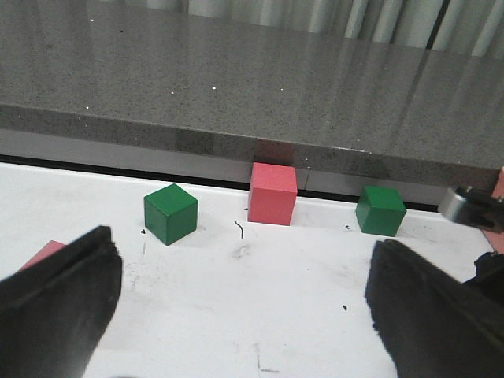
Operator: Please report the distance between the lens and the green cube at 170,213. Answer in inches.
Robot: around 17.9 inches
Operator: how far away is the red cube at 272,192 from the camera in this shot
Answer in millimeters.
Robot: around 503 millimeters
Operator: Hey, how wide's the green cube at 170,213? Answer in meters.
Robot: around 0.077 meters
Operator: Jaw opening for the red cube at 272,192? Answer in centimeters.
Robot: around 6.1 centimeters
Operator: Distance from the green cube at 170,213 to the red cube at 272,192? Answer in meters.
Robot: around 0.133 meters
